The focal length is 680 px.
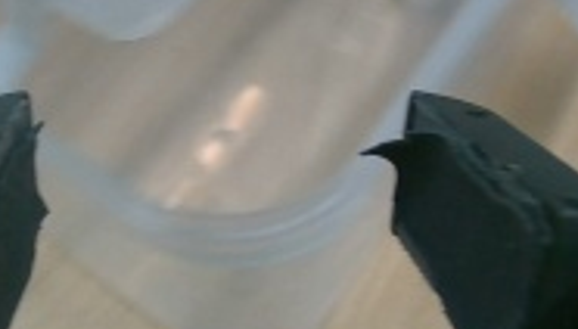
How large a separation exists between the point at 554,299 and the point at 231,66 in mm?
216

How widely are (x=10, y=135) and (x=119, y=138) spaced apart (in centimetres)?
17.6

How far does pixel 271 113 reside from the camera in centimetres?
27.0

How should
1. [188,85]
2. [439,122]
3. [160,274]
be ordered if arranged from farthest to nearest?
[188,85]
[160,274]
[439,122]

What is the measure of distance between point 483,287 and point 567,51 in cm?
22.7

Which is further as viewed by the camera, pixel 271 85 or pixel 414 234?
pixel 271 85

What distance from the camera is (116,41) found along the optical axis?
28.8 cm

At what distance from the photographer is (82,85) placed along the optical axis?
27.5 centimetres

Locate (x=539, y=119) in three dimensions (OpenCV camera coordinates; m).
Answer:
(0.092, -0.017, 0.272)

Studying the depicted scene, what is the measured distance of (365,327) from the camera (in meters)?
0.225

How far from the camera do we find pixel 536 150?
9.3 centimetres

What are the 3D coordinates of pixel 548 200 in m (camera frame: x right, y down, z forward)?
(0.028, 0.004, 0.081)

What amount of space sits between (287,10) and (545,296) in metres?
0.237

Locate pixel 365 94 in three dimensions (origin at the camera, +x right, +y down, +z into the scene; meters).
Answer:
(0.029, -0.028, 0.276)

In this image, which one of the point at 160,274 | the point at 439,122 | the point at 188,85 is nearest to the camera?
the point at 439,122

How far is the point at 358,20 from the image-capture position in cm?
29.9

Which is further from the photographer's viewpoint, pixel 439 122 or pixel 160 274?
pixel 160 274

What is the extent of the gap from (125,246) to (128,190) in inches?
0.81

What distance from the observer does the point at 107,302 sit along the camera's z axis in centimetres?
22.5

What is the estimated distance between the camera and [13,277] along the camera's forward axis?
0.087 metres

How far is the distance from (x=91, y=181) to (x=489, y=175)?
18.7 cm

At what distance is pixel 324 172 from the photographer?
25.6 cm

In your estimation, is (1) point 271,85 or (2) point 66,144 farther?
(1) point 271,85
